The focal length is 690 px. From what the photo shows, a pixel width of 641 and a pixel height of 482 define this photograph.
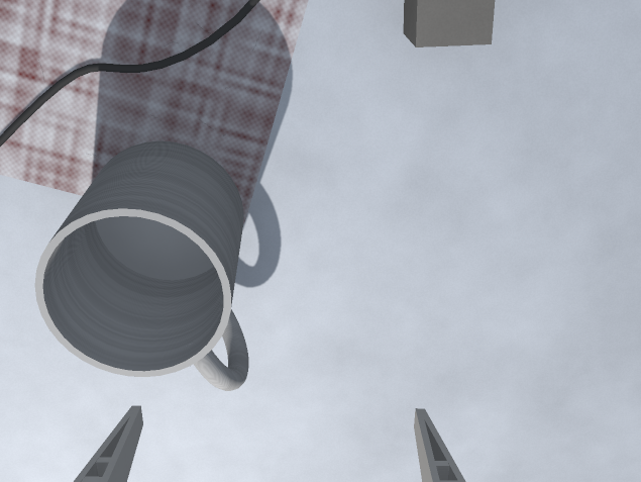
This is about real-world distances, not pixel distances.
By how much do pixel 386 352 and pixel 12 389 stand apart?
208mm

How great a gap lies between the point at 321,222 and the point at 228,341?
7.4cm

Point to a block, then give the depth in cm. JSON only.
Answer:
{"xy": [449, 9], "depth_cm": 27.0}

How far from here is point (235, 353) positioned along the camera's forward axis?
32.7 cm

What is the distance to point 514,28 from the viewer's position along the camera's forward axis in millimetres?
307

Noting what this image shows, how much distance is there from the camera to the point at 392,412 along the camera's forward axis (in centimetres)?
39.8

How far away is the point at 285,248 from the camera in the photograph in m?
0.349

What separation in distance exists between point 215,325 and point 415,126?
5.18 inches

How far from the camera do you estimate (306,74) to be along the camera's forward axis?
12.28 inches

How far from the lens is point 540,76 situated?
31.7 cm

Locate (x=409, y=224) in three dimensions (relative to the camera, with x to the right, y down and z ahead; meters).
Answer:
(0.044, -0.008, 0.346)

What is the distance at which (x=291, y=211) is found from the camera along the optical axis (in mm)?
341

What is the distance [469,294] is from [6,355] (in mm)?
251

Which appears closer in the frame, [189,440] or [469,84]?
[469,84]

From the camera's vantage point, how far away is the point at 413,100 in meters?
0.319

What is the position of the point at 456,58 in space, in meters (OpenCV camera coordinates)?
(0.061, -0.082, 0.311)

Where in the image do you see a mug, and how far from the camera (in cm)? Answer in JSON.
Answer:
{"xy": [149, 268], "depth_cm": 34.6}
